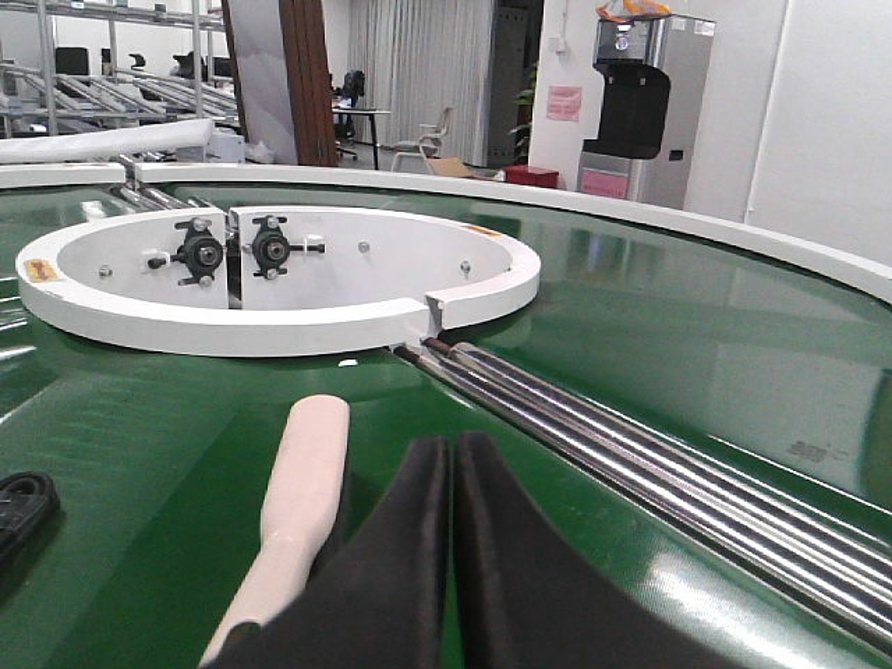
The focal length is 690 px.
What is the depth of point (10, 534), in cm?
35.6
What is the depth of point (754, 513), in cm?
45.1
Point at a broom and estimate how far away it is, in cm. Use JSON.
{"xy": [300, 488], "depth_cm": 34.4}
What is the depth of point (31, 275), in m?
0.698
